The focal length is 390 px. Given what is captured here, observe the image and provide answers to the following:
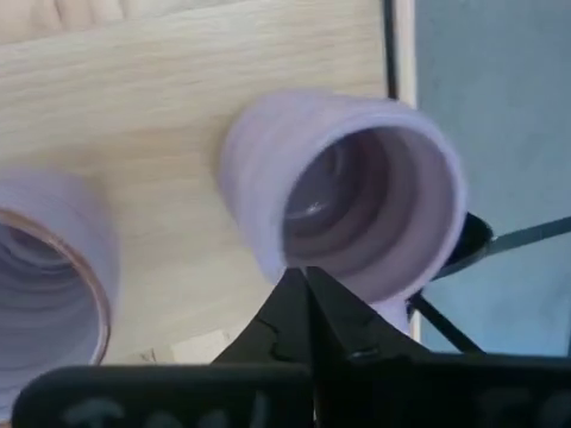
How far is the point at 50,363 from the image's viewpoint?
5.85 inches

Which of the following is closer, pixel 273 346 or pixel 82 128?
pixel 273 346

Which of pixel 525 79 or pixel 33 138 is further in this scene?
pixel 525 79

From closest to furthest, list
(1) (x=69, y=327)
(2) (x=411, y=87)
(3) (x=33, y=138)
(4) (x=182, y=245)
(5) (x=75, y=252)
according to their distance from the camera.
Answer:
(5) (x=75, y=252) < (1) (x=69, y=327) < (3) (x=33, y=138) < (4) (x=182, y=245) < (2) (x=411, y=87)

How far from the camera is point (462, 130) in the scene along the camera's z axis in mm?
1269

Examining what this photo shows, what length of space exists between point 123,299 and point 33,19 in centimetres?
17.3

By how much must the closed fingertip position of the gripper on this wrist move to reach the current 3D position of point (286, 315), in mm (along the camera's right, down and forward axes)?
(-3, 1, -34)

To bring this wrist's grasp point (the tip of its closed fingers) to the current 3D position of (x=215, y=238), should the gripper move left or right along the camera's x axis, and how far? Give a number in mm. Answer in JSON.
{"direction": "left", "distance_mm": 47}

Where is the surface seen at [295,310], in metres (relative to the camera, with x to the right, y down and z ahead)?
(0.002, 0.020, 0.079)

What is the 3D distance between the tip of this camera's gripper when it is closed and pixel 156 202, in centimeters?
14.0

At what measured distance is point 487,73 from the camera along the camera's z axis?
4.037 feet

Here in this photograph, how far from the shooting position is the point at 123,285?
0.763 ft

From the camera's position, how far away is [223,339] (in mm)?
268

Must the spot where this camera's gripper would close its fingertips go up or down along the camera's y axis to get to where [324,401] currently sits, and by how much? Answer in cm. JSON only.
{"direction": "down", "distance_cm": 1.9}

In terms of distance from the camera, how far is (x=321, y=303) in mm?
81

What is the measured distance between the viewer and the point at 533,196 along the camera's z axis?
56.79 inches

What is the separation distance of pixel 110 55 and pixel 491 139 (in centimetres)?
136.8

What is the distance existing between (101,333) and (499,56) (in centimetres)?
140.9

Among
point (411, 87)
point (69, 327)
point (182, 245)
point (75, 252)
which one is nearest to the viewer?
point (75, 252)

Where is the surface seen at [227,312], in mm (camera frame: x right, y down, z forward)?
(-40, 67, 261)

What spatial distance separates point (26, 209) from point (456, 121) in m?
1.33

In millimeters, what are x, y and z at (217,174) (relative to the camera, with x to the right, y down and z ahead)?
(-41, -23, 226)

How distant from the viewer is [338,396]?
0.07m

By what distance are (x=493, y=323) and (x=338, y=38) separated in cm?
167.6

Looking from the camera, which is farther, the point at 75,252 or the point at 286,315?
the point at 75,252

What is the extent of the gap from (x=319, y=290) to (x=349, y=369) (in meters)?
0.03

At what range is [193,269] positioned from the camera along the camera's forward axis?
24.3 centimetres
